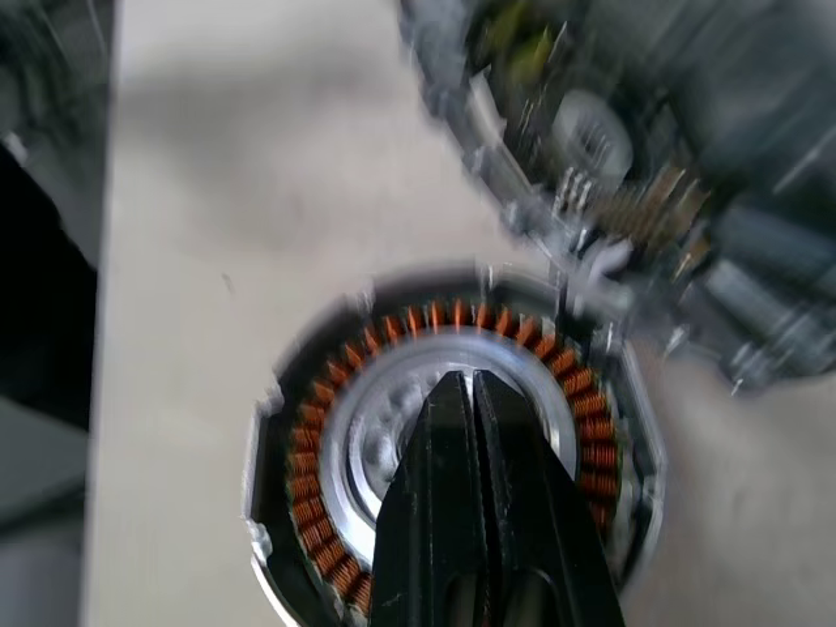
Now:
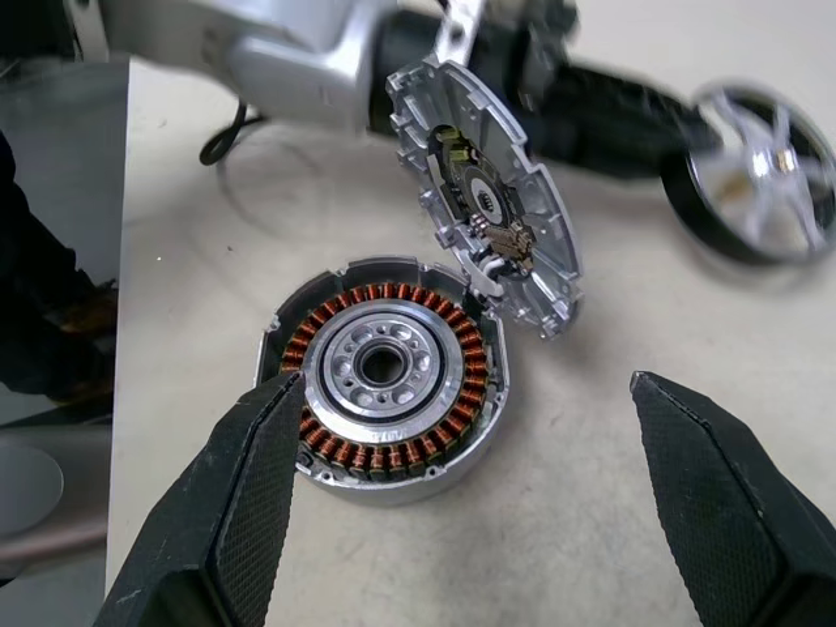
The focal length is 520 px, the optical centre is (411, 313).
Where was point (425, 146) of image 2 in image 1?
[464, 59]
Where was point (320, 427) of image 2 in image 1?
[351, 557]
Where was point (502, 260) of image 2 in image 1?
[628, 244]
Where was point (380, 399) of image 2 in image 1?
hidden
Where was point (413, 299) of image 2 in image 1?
[478, 323]
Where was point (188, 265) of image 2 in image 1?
[174, 307]
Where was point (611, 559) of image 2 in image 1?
out of view
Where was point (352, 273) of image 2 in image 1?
[379, 294]
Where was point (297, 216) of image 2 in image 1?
[307, 223]
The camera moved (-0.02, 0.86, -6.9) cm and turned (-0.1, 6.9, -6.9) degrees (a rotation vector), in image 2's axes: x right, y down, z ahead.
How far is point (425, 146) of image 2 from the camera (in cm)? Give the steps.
In image 1: (464, 59)
Lens distortion: small
With the camera's turn undone = (464, 59) rotated by (0.1, -6.9, 6.9) degrees = (431, 64)
Parallax in y = 64 - 146 = -82 px
Pixels from centre = 64 - 313 = -249 px
Depth = (focal length * move down - pixels from centre * move ahead) / parallax = (520 * 0.86 - (-249) * (-6.9)) / (-82) = (447.2 - 1718.1) / (-82) = -1270.9 / (-82) = 15.5 cm
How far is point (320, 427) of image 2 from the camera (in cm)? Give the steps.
In image 1: (351, 557)
Lens distortion: small
With the camera's turn undone = (351, 557) rotated by (0.1, -6.9, 6.9) degrees = (257, 549)
Parallax in y = 549 - 427 = 122 px
Pixels from centre = 549 - 313 = 236 px
Depth = (focal length * move down - pixels from centre * move ahead) / parallax = (520 * 0.86 - 236 * (-6.9)) / 122 = (447.2 - (-1628.4)) / 122 = 2075.6 / 122 = 17.0 cm
